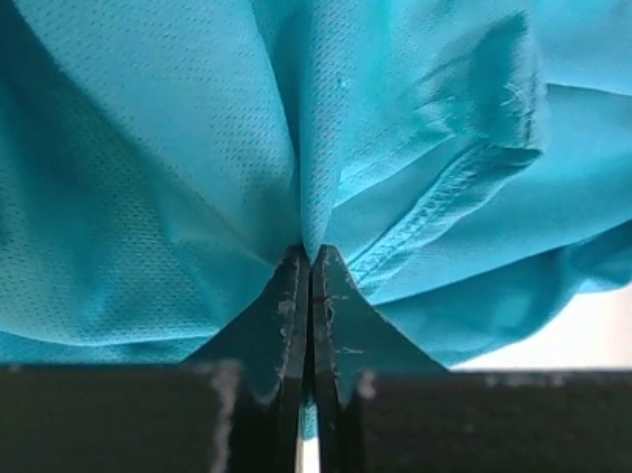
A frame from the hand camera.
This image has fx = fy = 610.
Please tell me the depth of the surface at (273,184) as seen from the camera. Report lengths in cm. 14.0 cm
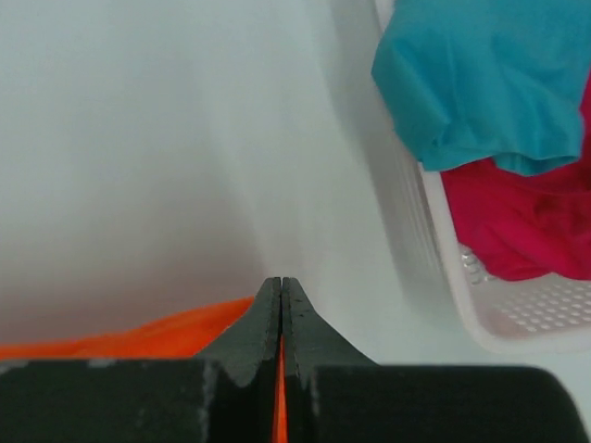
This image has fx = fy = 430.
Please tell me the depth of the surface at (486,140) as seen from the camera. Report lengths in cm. 29.1 cm
